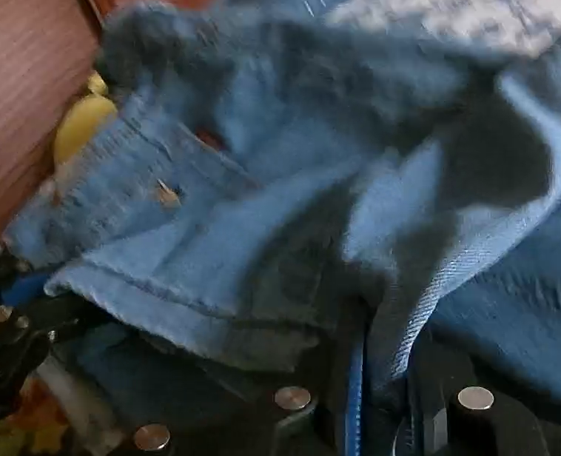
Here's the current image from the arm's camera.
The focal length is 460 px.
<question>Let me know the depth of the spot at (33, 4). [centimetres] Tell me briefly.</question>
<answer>Estimated at 62.7 cm.</answer>
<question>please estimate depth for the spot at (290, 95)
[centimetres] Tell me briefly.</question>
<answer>Maybe 22.7 cm.</answer>
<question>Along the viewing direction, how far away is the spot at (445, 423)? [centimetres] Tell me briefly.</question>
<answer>The spot at (445, 423) sits about 7.2 cm away.</answer>
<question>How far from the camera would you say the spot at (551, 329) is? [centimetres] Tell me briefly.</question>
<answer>It's roughly 10.1 cm from the lens.</answer>
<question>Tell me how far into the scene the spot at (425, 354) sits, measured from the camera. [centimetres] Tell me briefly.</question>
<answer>Roughly 9.1 cm from the viewpoint.</answer>
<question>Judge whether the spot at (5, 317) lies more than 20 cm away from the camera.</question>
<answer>No</answer>
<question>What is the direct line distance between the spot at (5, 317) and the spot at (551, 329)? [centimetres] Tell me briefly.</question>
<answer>My estimate is 17.8 cm.</answer>
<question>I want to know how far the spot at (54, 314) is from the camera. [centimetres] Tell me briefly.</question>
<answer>Roughly 15.7 cm from the viewpoint.</answer>
